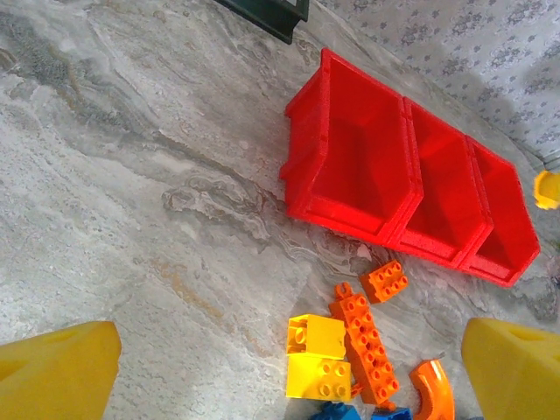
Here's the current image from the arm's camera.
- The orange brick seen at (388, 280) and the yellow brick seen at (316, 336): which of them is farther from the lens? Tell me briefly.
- the orange brick
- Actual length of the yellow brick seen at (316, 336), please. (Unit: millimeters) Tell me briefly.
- Estimated 48 mm.
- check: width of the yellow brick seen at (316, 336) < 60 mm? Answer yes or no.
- Yes.
